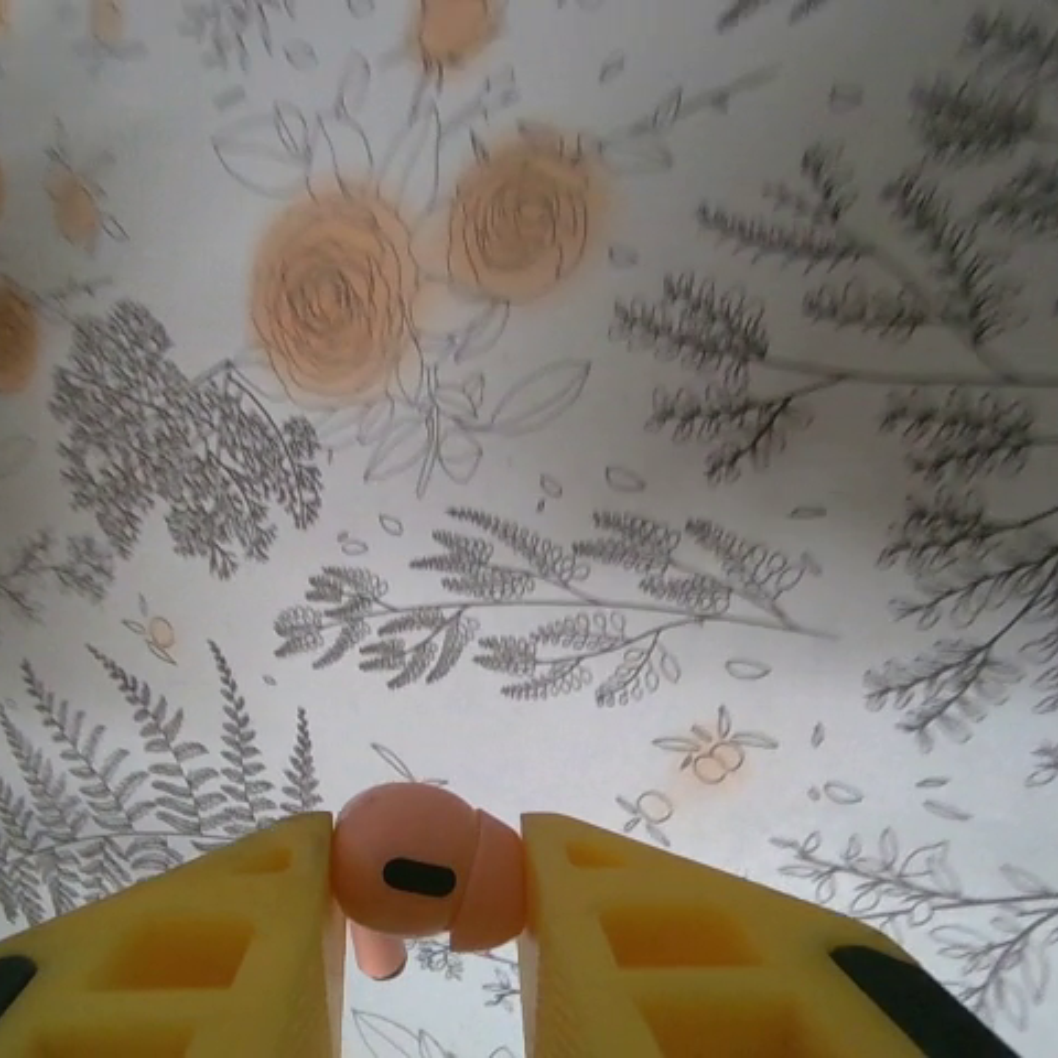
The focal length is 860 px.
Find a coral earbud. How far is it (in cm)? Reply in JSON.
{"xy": [426, 867], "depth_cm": 8.1}
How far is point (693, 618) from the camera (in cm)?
14.4
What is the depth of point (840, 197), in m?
0.12
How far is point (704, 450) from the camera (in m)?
0.14
